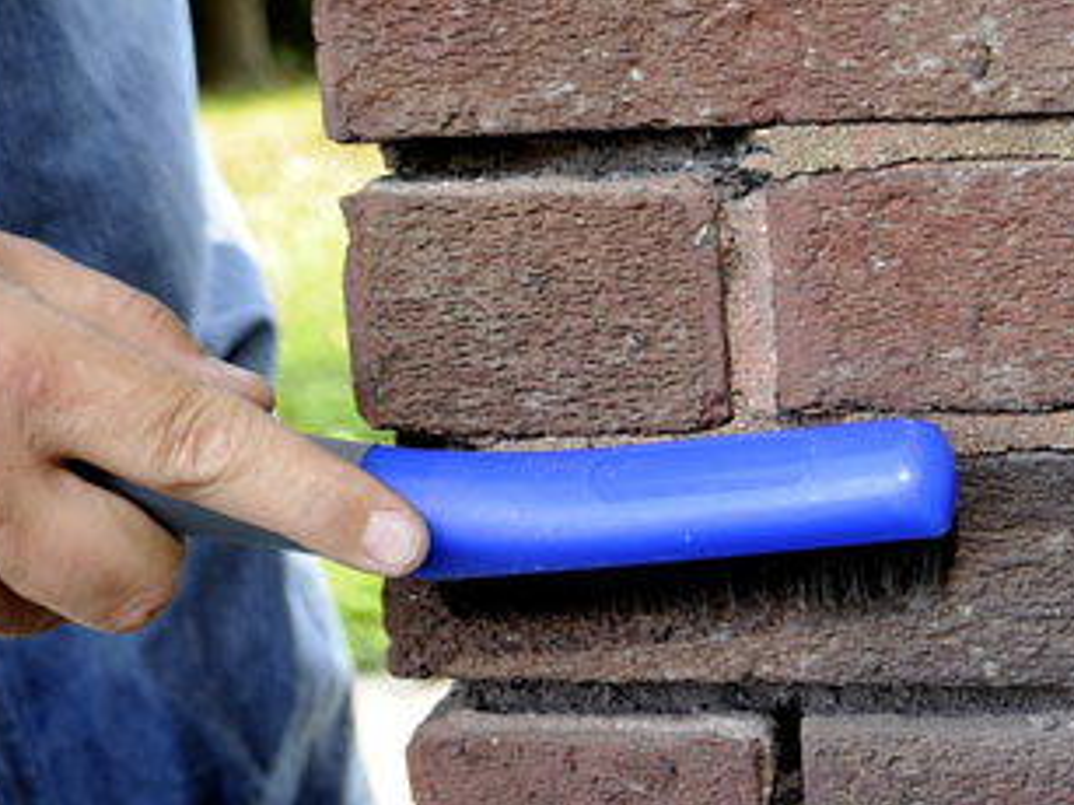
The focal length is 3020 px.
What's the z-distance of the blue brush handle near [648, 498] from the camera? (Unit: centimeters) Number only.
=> 65.5
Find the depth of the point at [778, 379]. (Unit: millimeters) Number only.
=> 688
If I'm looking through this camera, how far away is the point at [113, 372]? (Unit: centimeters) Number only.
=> 66.0
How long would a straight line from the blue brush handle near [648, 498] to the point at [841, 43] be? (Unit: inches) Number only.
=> 4.3
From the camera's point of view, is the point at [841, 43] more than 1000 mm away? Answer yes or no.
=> no
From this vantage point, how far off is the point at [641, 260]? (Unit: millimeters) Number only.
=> 681
